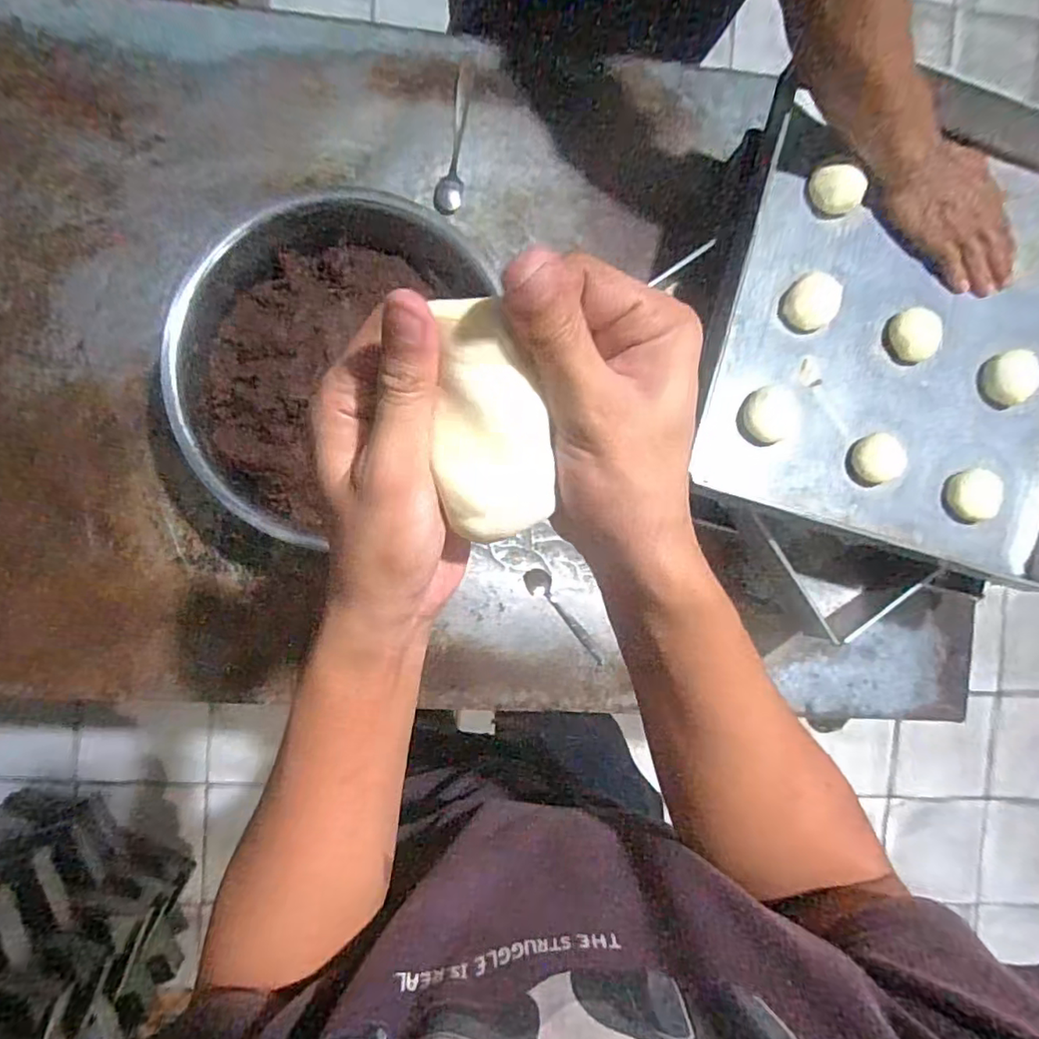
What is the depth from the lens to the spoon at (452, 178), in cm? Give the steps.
Edges: (470, 65), (445, 216)
Real size across the line of sight ≈ 18.3 cm
Size in pixels = √((470 − 445)² + (216 − 65)²) = 153 px
Focal length ≈ 590 px
Distance from the camera = focal length × real size / size in pixels = 590 × 18.3 / 153 = 70.6 cm
